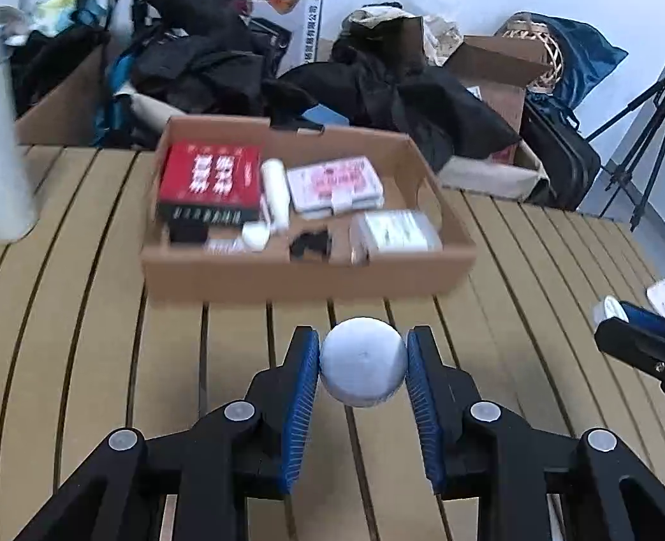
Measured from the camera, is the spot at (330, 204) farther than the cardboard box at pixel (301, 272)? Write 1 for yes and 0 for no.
1
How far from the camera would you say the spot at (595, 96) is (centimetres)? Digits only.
101.8
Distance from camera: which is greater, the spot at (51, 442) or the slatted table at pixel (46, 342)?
slatted table at pixel (46, 342)
